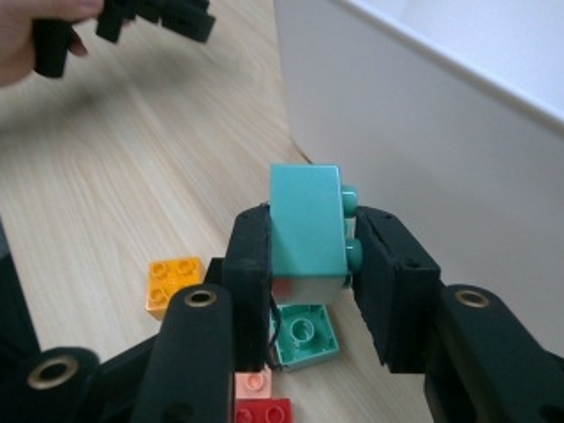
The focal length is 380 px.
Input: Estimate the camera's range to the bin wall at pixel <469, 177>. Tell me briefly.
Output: The bin wall at pixel <469, 177> has a depth from the camera of 15.3 cm.
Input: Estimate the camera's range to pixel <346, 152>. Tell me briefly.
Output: Pixel <346, 152> has a depth from the camera of 22.8 cm.
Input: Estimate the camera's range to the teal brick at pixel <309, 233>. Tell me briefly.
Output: The teal brick at pixel <309, 233> has a depth from the camera of 10.1 cm.
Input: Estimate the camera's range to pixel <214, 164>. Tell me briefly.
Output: Pixel <214, 164> has a depth from the camera of 30.3 cm.
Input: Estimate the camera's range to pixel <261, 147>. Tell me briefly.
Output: Pixel <261, 147> has a depth from the camera of 30.9 cm.
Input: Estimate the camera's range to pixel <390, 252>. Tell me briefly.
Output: Pixel <390, 252> has a depth from the camera of 8.1 cm.
